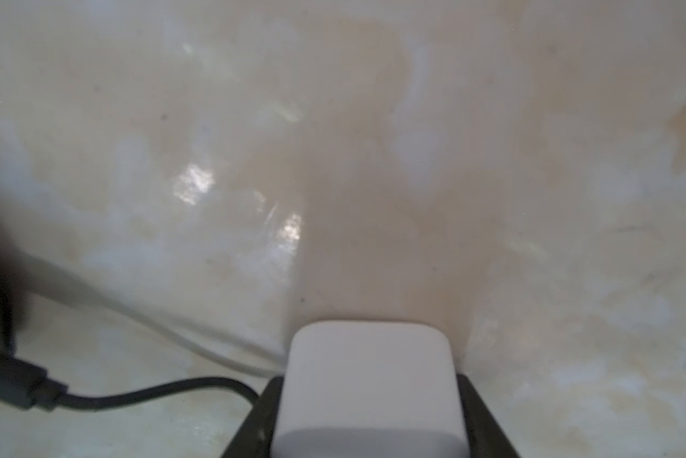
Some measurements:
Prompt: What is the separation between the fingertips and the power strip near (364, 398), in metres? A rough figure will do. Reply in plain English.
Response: About 0.03 m from the power strip near (364, 398).

